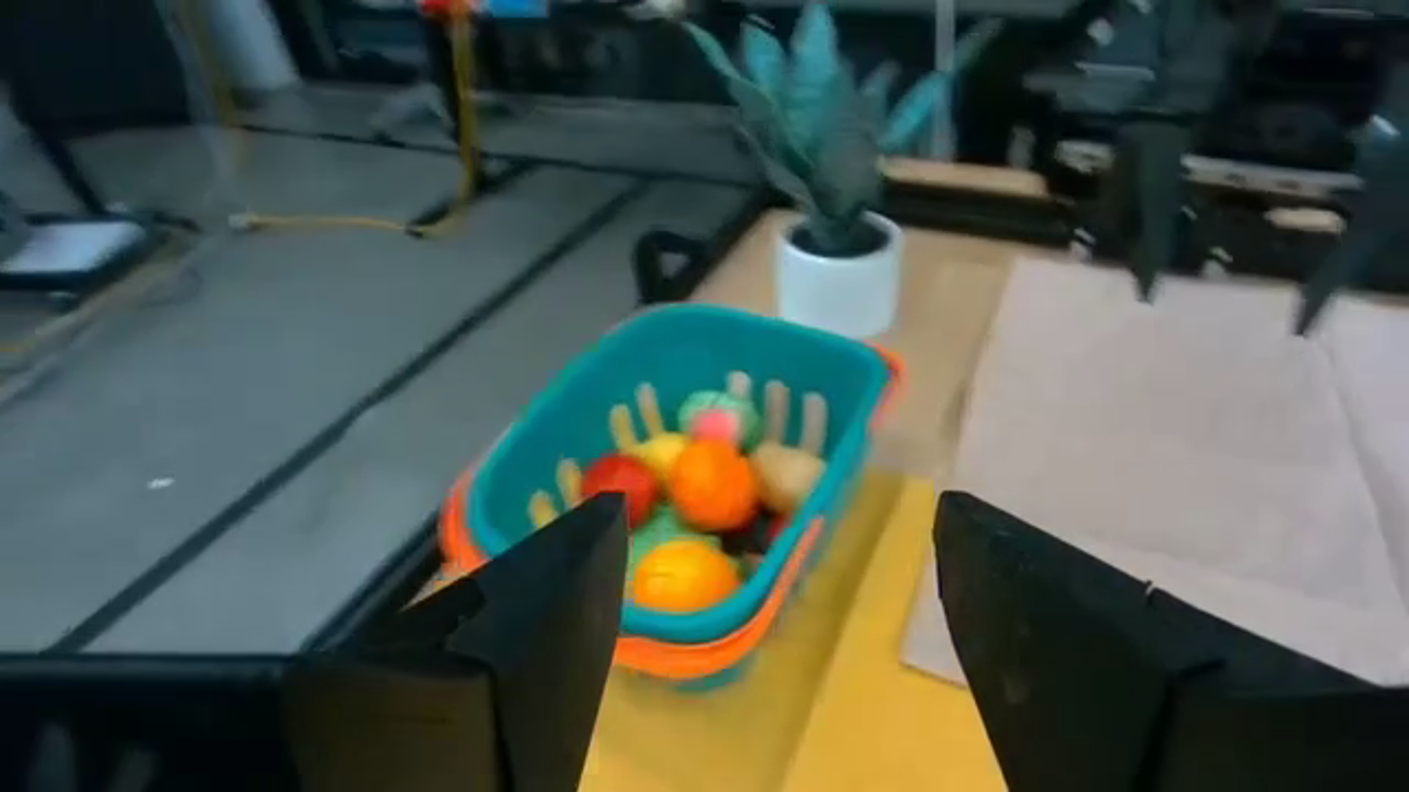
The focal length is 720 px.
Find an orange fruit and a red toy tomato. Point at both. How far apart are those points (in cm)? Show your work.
Orange fruit: at (712, 485), depth ~ 38.0 cm
Red toy tomato: at (619, 474), depth ~ 39.1 cm
Gap in the image plane ~ 5.1 cm
Depth gap = 39.1 - 38.0 = 1.1 cm
Total distance = sqrt(gap in the image plane**2 + depth gap**2) = sqrt(5.1**2 + 1.1**2) = 5.2 cm
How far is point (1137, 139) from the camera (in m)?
0.334
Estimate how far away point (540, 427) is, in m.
0.374
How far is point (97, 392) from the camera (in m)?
2.069
